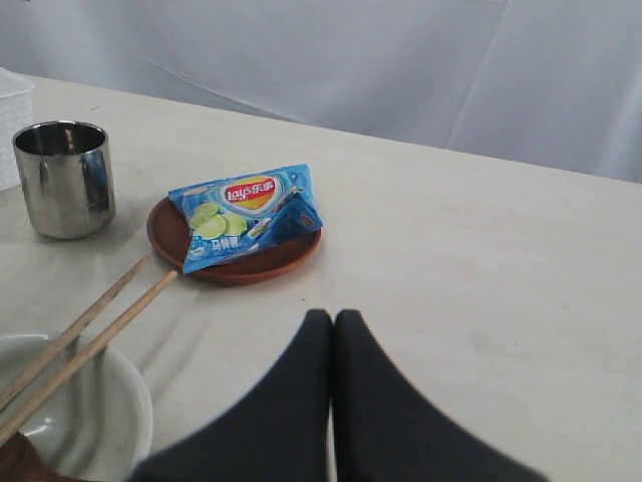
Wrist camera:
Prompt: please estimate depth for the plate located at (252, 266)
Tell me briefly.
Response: Approximately 408 millimeters.

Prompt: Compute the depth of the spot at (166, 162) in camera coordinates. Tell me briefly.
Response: 550 millimeters from the camera.

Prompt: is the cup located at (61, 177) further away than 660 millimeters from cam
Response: No.

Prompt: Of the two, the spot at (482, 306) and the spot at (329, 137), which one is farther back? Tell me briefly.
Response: The spot at (329, 137).

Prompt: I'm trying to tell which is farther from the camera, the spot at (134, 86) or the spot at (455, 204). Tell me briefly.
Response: The spot at (134, 86), by depth.

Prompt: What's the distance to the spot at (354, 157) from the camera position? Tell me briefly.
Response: Roughly 627 millimeters from the viewpoint.

